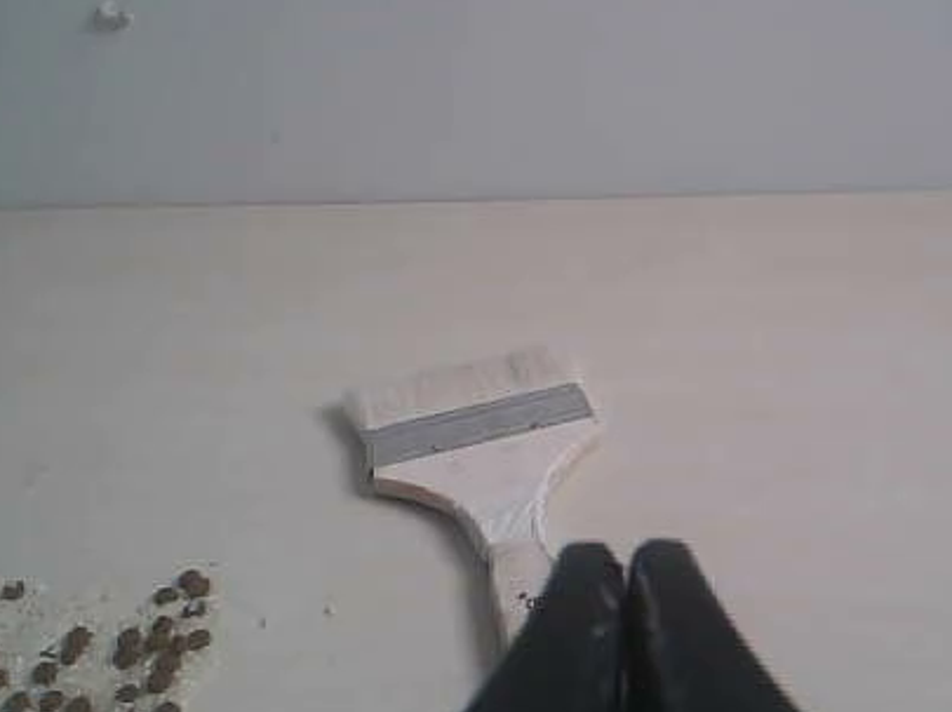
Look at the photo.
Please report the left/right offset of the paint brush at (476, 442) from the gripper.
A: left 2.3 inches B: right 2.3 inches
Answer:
A
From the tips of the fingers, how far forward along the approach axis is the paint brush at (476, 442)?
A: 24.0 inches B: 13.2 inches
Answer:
B
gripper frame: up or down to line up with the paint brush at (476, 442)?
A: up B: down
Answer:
B
